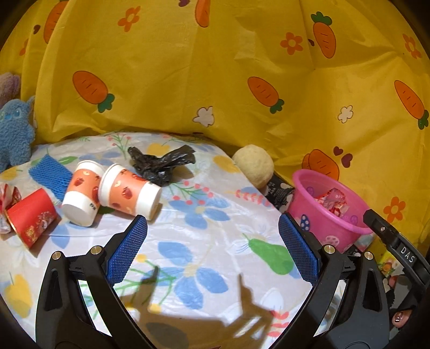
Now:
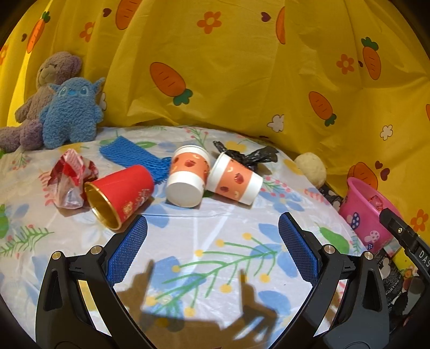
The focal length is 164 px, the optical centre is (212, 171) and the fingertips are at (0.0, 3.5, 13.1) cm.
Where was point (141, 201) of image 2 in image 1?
[44, 224]
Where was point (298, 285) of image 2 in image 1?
[198, 319]
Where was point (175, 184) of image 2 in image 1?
[64, 205]
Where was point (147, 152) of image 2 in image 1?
[65, 168]
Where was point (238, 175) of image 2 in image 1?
[126, 190]
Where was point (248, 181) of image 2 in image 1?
[138, 195]
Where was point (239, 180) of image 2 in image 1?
[127, 195]
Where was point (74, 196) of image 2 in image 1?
[4, 222]
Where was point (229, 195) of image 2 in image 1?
[125, 211]
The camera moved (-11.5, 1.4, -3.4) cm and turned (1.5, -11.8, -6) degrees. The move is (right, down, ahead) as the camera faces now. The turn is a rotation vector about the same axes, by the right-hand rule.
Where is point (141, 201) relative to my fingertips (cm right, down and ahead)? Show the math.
Same point in image 1: (44, 224)
Lens distortion: too large to triangulate
Depth ≈ 19.8 cm
Right of the camera ≈ -9.3 cm
Down from the camera ≈ 4.0 cm
Offset = (right, down, depth) - fingertips = (-9.3, 4.0, 19.8) - (0.0, 3.5, 13.1) = (-9.3, 0.5, 6.7) cm
Between the fingers? no
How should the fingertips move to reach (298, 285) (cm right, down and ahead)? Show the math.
Same point in image 1: (198, 319)
Lens distortion: too large to triangulate
Depth ≈ 15.3 cm
Right of the camera ≈ 11.2 cm
Down from the camera ≈ 14.9 cm
Offset = (right, down, depth) - fingertips = (11.2, 14.9, 15.3) - (0.0, 3.5, 13.1) = (11.2, 11.4, 2.2) cm
Between the fingers? no
